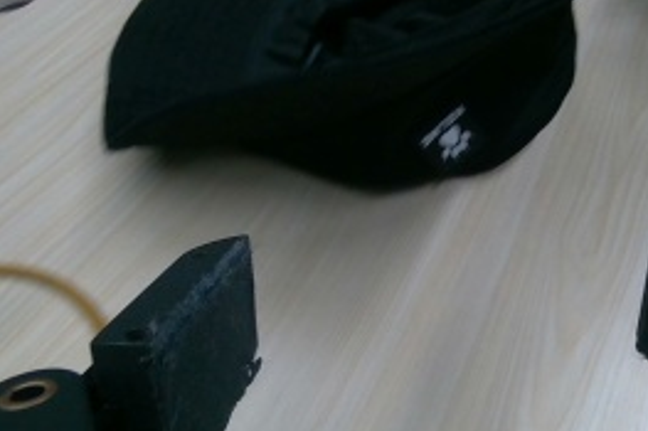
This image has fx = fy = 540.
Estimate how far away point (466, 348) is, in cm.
23.0
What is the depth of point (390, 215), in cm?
27.2
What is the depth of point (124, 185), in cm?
28.3
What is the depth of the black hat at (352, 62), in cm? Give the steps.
Physical size ≈ 25.9 cm
Edge pixels: (112, 62), (572, 62)
Size in pixels = 572 − 112 = 460 px
Depth = focal length × physical size ÷ size in pixels = 540 × 25.9 ÷ 460 = 30.4 cm
